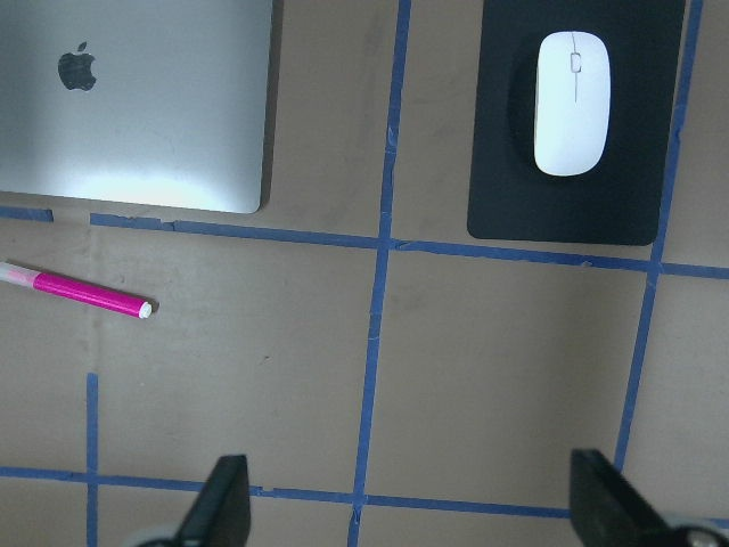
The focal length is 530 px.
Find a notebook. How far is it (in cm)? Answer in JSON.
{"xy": [137, 103], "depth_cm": 43.1}
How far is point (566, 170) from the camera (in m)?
0.433
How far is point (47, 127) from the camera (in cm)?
43.3
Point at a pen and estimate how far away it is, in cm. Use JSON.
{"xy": [73, 288], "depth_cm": 44.9}
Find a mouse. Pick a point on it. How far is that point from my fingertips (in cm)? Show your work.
Where the fingertips would meet: pixel (405, 464), depth ~ 16.0 cm
Mouse: pixel (573, 103), depth ~ 41.8 cm
Ahead = object depth - fingertip depth = 41.8 - 16.0 = 25.8 cm
Right of the fingertips ~ 15.1 cm
Down from the fingertips ~ -19.2 cm
Straight-line distance = sqrt(ahead**2 + right**2 + down**2) = sqrt(25.8**2 + 15.1**2 + (-19.2)**2) = 35.5 cm
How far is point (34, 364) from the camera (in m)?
0.471
